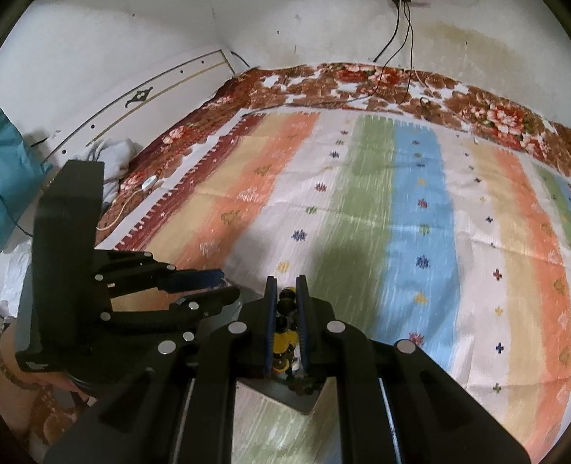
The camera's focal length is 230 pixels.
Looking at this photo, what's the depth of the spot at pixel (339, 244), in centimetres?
32.8
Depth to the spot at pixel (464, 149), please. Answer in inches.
16.9
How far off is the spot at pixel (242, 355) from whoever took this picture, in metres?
0.064
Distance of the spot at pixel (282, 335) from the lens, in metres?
0.107
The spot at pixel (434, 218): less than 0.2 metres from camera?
Nope
